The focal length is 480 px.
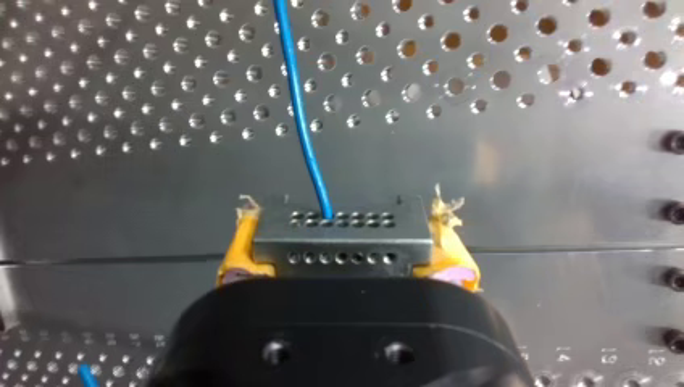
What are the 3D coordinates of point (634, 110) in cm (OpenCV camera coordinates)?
(13.3, -4.4, 22.2)

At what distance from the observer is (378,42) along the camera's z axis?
0.820 feet

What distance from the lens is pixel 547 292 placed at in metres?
0.25

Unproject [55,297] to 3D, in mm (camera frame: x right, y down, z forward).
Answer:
(-200, 63, 339)

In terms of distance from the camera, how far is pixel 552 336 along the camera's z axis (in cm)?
25.9

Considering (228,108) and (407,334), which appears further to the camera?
(228,108)

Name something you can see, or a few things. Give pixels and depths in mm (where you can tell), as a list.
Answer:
- blue cable (302, 121)
- grey connector (339, 236): 116 mm
- perforated desk (525, 186): 245 mm

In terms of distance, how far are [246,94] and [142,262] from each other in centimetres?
13.1

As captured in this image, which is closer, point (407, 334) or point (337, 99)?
point (407, 334)

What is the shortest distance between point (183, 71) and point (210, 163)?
5.2 cm

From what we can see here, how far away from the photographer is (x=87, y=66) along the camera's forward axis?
0.28 metres

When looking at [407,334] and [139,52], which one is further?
[139,52]

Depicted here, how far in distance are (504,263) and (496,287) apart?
0.01 metres

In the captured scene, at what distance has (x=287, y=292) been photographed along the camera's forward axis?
0.281ft

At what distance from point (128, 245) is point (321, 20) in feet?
0.60

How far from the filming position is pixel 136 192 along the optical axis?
296 millimetres

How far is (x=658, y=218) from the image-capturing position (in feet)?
0.75

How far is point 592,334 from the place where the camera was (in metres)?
0.25
